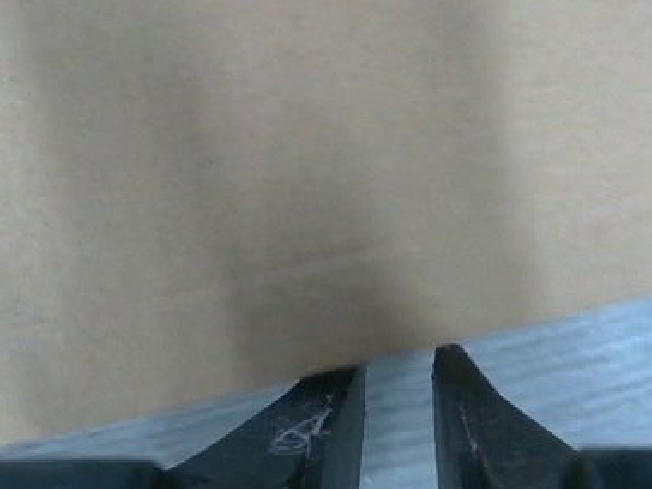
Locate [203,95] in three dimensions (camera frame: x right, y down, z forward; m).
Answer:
(-0.021, -0.026, 0.121)

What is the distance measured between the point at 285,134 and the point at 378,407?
0.258ft

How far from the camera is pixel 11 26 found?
4.76 inches

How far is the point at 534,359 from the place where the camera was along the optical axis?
167mm

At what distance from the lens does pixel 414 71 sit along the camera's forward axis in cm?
12.0

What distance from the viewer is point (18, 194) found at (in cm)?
12.5

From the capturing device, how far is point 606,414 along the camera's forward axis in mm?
168

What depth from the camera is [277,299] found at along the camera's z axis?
4.96 inches

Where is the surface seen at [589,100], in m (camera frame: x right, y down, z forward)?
(0.049, -0.027, 0.121)

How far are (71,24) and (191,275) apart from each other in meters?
0.047

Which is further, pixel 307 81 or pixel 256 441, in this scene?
pixel 307 81

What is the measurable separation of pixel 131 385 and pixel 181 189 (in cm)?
3.8

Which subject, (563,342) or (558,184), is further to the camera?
(563,342)

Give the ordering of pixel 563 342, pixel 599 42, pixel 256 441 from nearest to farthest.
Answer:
pixel 256 441 → pixel 599 42 → pixel 563 342

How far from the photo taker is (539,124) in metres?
0.122

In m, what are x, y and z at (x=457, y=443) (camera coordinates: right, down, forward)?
(0.020, 0.030, 0.098)

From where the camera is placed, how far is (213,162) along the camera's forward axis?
123 millimetres

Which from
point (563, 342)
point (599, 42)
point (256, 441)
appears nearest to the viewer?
point (256, 441)

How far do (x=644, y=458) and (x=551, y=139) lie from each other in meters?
0.097

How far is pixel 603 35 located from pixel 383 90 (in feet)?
0.137

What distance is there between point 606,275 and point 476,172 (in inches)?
1.31

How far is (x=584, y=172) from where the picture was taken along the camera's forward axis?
0.123 metres

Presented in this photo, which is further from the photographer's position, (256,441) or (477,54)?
(477,54)
